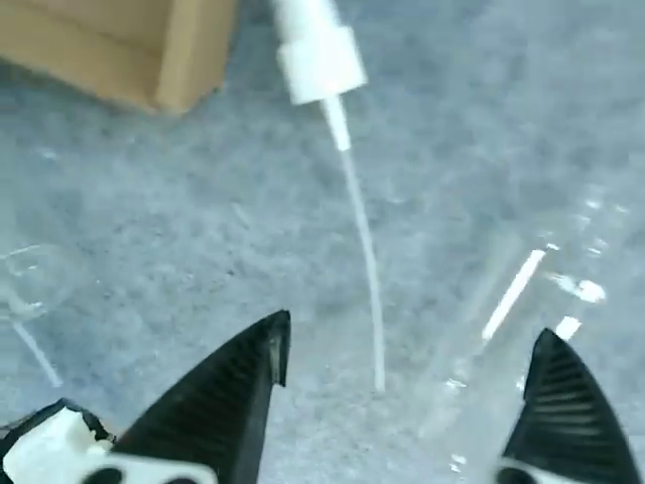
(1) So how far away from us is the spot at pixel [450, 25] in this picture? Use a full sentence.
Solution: In camera coordinates, the spot at pixel [450, 25] has a depth of 13.8 cm.
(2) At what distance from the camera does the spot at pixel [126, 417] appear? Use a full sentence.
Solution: In camera coordinates, the spot at pixel [126, 417] has a depth of 23.2 cm.
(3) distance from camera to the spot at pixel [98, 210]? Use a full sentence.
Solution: The camera sees the spot at pixel [98, 210] at a depth of 17.9 cm.
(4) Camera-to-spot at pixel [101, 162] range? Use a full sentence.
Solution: The distance between the lens and the spot at pixel [101, 162] is 16.9 cm.
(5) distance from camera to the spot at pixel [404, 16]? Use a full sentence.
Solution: In camera coordinates, the spot at pixel [404, 16] has a depth of 13.8 cm.
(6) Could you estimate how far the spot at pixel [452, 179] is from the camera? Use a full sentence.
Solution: The estimated depth of the spot at pixel [452, 179] from the camera is 15.9 cm.
